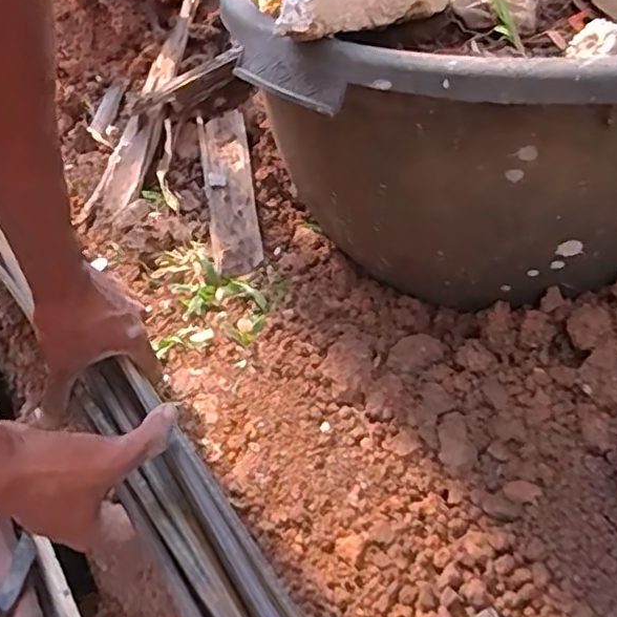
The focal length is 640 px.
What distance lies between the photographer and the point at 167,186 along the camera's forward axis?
0.775 metres

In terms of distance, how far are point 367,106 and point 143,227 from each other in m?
0.397

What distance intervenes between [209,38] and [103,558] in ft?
2.071

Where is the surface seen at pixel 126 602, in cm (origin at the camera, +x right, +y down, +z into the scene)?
(-16.7, 25.5, 61.0)

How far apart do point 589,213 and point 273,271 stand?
31.8 centimetres

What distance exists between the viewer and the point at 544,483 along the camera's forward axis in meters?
0.474

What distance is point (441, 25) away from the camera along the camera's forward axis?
439 mm

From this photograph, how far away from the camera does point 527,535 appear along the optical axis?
18.30 inches

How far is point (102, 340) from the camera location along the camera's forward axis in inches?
20.23

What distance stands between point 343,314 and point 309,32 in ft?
0.913

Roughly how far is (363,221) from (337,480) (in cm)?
19.9

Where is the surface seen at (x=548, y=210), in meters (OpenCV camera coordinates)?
(0.154, -0.068, 0.435)

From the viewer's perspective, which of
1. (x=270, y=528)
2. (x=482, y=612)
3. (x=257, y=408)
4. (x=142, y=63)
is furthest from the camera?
(x=142, y=63)

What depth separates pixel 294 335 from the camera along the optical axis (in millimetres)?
604

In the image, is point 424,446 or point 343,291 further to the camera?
point 343,291

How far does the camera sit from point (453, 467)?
497 mm

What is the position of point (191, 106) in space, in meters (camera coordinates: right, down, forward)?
(-0.152, -0.261, 0.780)

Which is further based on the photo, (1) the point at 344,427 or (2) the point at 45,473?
(1) the point at 344,427

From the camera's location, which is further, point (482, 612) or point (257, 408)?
point (257, 408)

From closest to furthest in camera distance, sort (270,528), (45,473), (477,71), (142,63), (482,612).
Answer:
(477,71) → (45,473) → (482,612) → (270,528) → (142,63)

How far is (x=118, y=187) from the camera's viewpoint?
78.1cm

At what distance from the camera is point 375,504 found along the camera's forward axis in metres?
0.515

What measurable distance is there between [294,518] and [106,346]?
19.5cm
